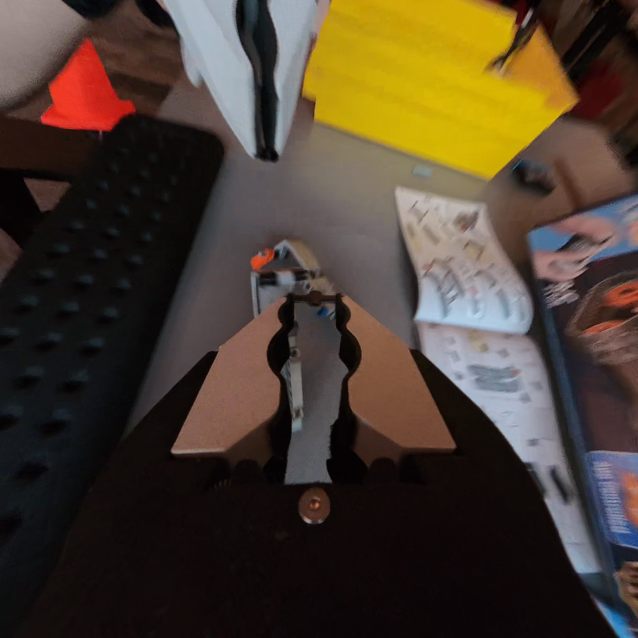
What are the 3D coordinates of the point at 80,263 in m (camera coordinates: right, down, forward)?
(-0.166, -0.038, 0.186)

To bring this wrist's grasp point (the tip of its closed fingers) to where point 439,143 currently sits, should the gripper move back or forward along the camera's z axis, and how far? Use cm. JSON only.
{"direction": "forward", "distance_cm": 19.9}

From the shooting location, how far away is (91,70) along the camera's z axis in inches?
40.89

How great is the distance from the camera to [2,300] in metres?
0.167

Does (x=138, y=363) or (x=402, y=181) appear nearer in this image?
(x=138, y=363)

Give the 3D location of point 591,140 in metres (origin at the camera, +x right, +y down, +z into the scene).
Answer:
(0.528, -0.346, 0.519)

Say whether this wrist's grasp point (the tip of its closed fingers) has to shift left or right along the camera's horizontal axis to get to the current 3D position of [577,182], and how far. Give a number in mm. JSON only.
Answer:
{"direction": "right", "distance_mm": 422}

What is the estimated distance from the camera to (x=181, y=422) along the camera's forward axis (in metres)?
0.070

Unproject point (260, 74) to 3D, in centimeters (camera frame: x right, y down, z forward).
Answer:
(-2.6, -11.0, 12.0)

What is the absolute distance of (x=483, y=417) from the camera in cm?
7.1

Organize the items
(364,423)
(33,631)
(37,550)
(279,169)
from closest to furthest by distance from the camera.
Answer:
(33,631) < (364,423) < (37,550) < (279,169)

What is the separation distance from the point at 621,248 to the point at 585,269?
2.8 centimetres

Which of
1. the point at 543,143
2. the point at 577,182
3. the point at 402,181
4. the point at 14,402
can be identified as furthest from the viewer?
the point at 543,143

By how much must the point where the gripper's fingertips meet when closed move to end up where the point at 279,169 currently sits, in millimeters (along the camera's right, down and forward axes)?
(-42, -154, 146)

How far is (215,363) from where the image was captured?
0.292ft

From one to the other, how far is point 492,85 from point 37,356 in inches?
18.19

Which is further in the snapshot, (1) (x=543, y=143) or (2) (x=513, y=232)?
(1) (x=543, y=143)

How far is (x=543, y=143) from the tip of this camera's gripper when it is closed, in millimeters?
588

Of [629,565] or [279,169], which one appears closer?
[629,565]

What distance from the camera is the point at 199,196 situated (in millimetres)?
242

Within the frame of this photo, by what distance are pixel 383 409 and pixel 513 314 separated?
264mm

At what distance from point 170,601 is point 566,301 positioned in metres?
0.323

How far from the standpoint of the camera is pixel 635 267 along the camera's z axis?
22.0 centimetres

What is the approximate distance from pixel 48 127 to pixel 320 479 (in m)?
0.554

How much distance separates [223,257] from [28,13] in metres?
0.202

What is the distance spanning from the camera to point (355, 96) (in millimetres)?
318

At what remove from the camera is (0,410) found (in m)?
0.144
